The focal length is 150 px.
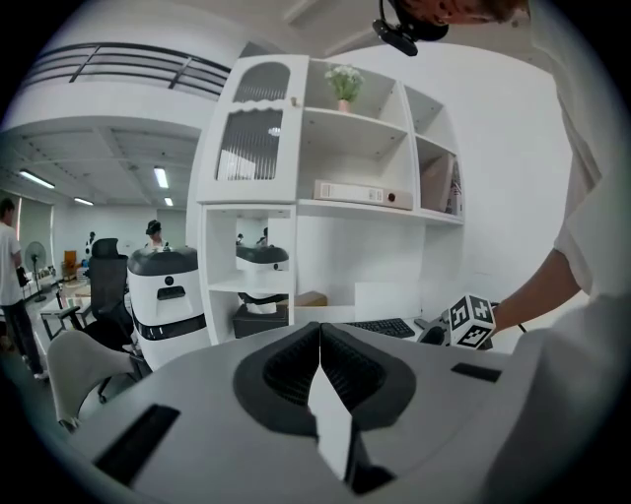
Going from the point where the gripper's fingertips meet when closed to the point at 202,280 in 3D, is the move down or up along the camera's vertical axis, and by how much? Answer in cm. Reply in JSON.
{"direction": "down", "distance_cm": 3.9}

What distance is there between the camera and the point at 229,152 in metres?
0.353

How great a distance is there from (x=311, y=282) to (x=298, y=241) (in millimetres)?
428

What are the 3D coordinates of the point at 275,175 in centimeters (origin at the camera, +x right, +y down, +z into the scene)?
(-11.1, -20.1, 36.9)

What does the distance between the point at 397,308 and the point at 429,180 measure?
2.090 ft

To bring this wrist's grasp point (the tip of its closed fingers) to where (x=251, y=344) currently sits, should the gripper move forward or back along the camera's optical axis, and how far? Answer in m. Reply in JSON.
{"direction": "back", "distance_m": 0.037}

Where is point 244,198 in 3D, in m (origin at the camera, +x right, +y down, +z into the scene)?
(-0.196, -0.140, 0.367)

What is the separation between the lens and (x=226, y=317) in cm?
48.6

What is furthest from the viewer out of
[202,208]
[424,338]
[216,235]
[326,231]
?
[326,231]

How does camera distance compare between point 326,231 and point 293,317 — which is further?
point 326,231

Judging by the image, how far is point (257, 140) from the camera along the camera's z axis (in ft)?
1.176

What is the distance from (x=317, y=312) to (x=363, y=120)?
79.5cm

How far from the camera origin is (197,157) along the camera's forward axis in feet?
4.113

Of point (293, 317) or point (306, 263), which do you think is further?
point (306, 263)

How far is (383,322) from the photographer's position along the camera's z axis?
63.1 cm

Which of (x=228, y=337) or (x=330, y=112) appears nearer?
(x=330, y=112)

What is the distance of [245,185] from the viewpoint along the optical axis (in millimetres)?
364

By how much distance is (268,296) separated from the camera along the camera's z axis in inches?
46.03

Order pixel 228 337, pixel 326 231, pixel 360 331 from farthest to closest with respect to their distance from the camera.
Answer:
pixel 326 231 → pixel 228 337 → pixel 360 331

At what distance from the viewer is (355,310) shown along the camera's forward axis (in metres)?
0.675

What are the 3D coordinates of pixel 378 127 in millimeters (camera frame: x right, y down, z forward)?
(217, -437, 418)

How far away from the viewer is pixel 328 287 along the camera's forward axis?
4.163 feet

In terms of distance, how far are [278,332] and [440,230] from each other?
2.715 ft

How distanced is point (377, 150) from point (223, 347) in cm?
77.2

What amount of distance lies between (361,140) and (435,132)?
18.55 inches

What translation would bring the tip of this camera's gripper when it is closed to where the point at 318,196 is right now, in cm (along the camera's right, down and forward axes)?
(-0.2, -20.4, 29.2)

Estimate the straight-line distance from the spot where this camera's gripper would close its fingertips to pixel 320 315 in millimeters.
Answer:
613
